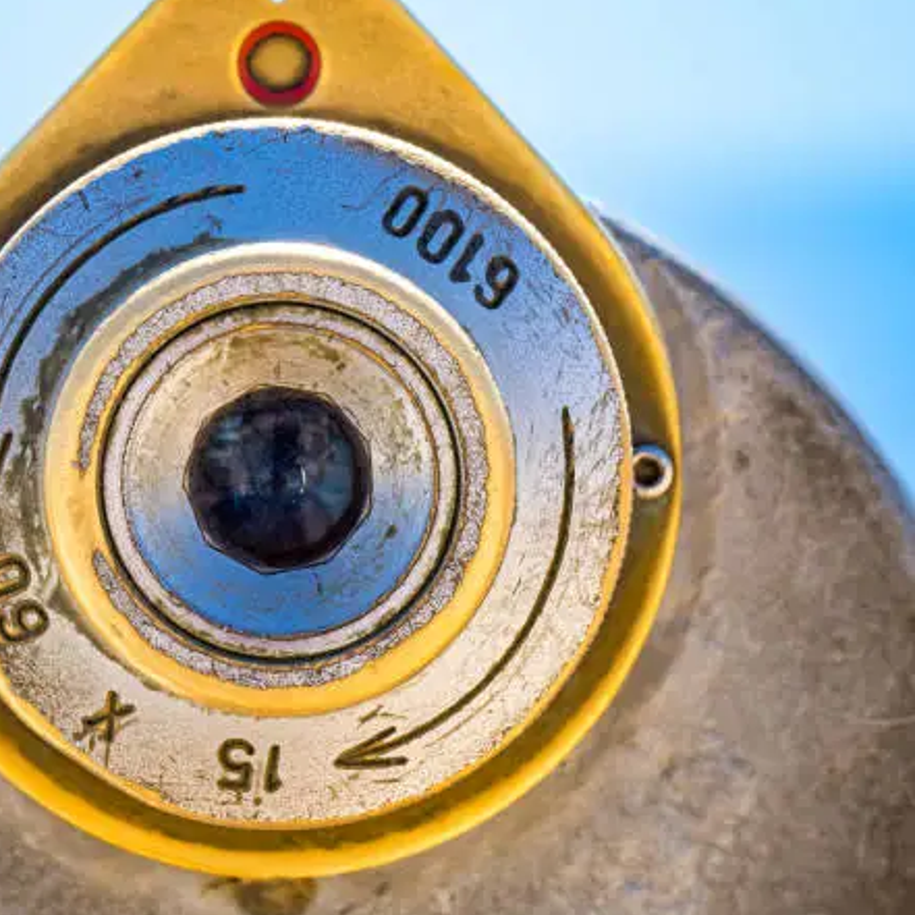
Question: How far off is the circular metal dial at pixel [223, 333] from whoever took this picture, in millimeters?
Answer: approximately 244 mm

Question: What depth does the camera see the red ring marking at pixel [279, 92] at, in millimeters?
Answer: approximately 255 mm

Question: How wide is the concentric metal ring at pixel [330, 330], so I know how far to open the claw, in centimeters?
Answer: approximately 4 cm

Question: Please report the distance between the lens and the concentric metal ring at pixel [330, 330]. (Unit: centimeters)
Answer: approximately 24 cm

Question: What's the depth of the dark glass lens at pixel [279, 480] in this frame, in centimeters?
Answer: approximately 25 cm

